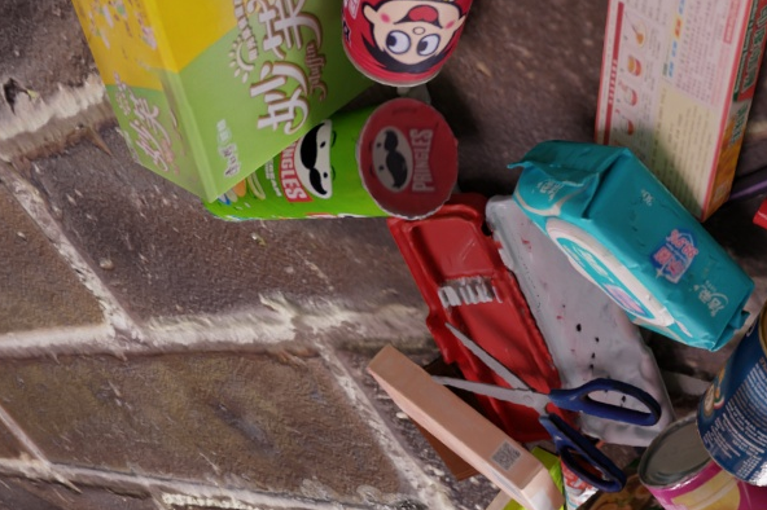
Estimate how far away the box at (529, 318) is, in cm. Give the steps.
Opposite edges: (444, 204), (646, 446)
Actual size across the view ≈ 20.7 cm
Size in the image = √((646 − 444)² + (446 − 204)²) = 315 px
Focal length ≈ 1190 px
Depth = focal length × actual size ÷ size in the image = 1190 × 20.7 ÷ 315 = 78.2 cm
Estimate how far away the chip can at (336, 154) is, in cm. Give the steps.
Opposite edges: (205, 203), (450, 199)
Actual size across the view ≈ 16.1 cm
Size in the image = √((450 − 205)² + (203 − 199)²) = 245 px
Depth = focal length × actual size ÷ size in the image = 1190 × 16.1 ÷ 245 = 78.2 cm
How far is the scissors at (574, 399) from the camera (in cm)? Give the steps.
Opposite edges: (448, 325), (644, 426)
Actual size across the view ≈ 14.6 cm
Size in the image = √((644 − 448)² + (426 − 325)²) = 220 px
Depth = focal length × actual size ÷ size in the image = 1190 × 14.6 ÷ 220 = 79.0 cm
